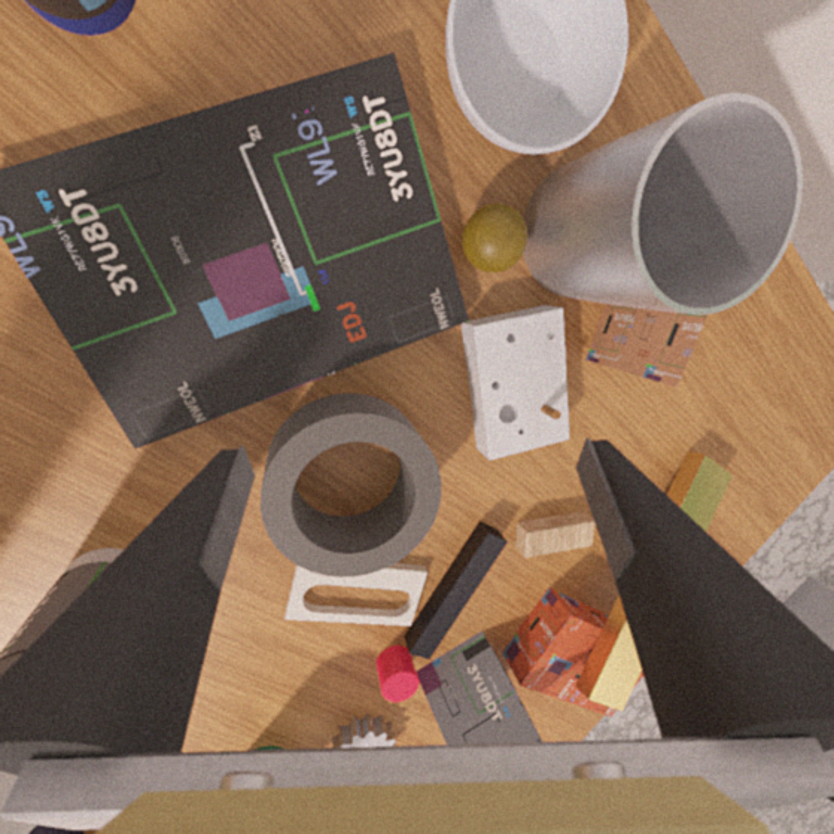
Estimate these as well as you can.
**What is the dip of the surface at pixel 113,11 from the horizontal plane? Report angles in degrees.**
89°

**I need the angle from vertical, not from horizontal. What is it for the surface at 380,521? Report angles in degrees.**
0°

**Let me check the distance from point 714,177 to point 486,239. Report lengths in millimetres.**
127 millimetres

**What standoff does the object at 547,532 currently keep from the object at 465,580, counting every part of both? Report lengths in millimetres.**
17 millimetres

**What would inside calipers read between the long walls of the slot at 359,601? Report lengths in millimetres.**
25 millimetres

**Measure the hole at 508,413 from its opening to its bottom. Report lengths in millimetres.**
9 millimetres

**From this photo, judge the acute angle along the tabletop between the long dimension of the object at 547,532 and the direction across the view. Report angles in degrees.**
1°

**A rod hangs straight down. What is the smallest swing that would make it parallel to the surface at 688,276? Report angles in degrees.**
1°

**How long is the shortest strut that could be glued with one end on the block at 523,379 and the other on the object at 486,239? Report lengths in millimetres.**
30 millimetres

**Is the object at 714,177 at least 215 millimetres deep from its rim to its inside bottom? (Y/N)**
N

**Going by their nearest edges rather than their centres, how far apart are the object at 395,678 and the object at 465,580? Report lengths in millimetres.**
9 millimetres

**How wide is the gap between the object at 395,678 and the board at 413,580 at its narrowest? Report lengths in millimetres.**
26 millimetres

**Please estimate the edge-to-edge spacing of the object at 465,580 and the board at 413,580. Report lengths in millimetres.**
5 millimetres

